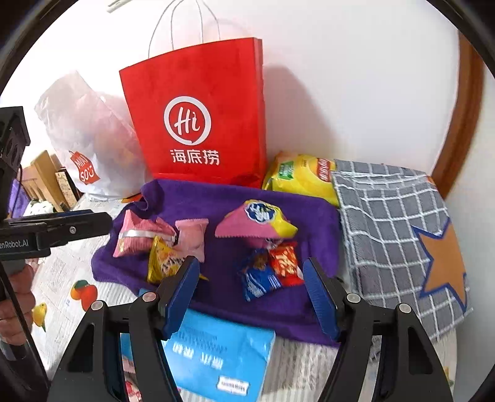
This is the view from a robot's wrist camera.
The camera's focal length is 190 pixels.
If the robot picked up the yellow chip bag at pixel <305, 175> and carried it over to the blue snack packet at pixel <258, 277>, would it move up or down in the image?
down
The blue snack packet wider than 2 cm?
yes
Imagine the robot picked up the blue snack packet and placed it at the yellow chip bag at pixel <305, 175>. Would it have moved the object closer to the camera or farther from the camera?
farther
